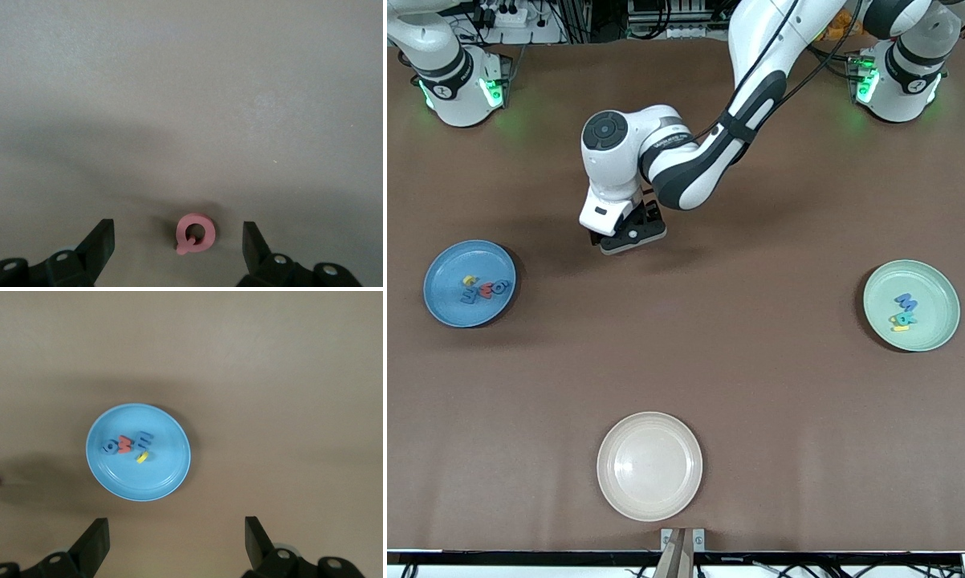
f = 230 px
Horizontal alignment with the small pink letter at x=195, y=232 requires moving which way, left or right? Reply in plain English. That's right.
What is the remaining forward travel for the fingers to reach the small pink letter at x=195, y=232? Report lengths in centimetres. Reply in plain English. Something like 3.1 centimeters.
